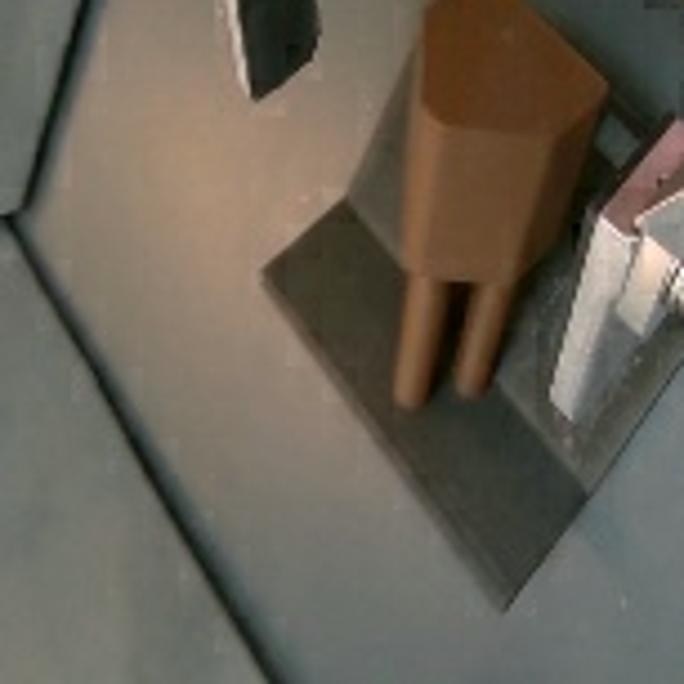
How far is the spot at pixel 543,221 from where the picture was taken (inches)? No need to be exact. 6 in.
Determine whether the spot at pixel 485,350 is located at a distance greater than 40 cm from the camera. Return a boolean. False
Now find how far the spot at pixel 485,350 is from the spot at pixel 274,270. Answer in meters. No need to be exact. 0.08 m.
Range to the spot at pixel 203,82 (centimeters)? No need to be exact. 31 cm.
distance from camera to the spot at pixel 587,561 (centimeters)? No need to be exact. 23 cm.
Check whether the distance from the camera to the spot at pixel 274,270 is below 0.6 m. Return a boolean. True
